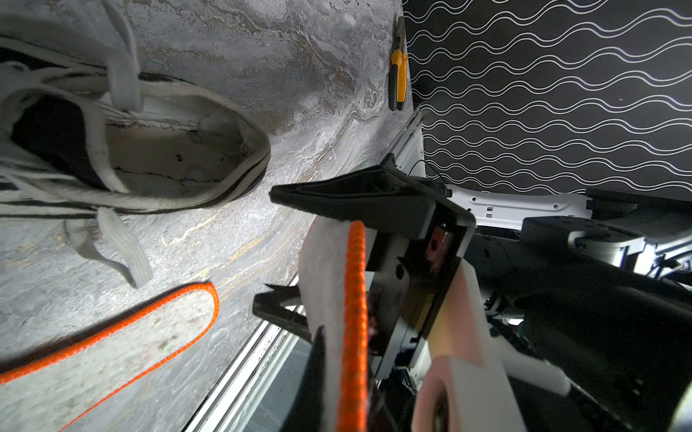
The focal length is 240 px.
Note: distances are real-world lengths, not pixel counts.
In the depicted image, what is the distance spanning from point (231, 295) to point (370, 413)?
0.267 m

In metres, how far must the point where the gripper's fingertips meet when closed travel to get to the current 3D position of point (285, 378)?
0.359

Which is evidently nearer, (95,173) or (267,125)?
(95,173)

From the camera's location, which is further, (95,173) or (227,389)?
(227,389)

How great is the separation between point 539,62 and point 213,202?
62.2 cm

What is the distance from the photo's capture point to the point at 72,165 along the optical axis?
0.362 feet

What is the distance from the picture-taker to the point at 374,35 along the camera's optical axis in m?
0.426

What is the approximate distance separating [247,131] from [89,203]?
0.108m

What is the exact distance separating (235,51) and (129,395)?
0.316m

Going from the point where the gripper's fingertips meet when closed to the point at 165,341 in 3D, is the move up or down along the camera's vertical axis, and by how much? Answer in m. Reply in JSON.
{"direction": "down", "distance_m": 0.073}

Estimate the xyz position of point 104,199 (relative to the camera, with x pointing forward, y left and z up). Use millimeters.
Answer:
(116, 114, 2)

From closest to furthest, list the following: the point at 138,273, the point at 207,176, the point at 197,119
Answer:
the point at 138,273 → the point at 197,119 → the point at 207,176

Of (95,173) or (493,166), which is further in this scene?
(493,166)

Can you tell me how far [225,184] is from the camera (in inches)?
7.13

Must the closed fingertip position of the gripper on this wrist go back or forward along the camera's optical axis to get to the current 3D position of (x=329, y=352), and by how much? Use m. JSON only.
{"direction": "back", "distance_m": 0.019}

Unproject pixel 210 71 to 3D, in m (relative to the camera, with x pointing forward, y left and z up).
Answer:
(0.224, 0.120, 0.115)

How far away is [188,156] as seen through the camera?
0.203 metres

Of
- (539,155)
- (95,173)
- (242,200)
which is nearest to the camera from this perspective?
(95,173)

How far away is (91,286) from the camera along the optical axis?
0.184 meters

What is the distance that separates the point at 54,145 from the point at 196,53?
145 mm

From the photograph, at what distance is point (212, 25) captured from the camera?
21.9 centimetres

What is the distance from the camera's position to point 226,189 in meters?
0.183

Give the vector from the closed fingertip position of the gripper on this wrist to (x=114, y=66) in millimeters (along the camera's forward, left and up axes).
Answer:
(11, 99, 107)

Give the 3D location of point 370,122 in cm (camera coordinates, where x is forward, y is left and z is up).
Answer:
(46.0, -5.8, 14.7)

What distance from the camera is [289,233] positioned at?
33.8 cm

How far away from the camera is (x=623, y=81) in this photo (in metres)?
0.431

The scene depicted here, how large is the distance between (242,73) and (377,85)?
0.928 feet
